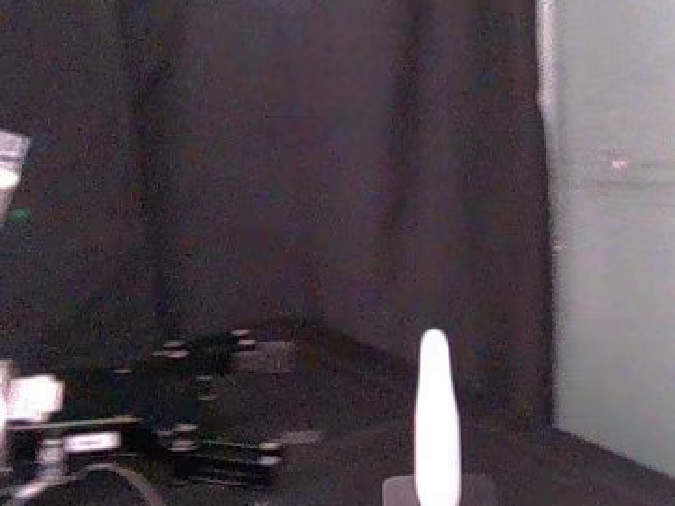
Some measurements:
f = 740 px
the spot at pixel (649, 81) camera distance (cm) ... 78.4
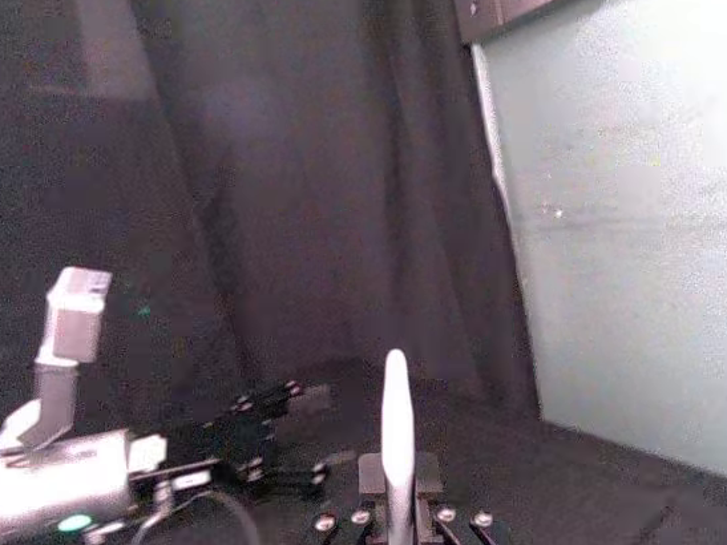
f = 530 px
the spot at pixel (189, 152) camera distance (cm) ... 76.9
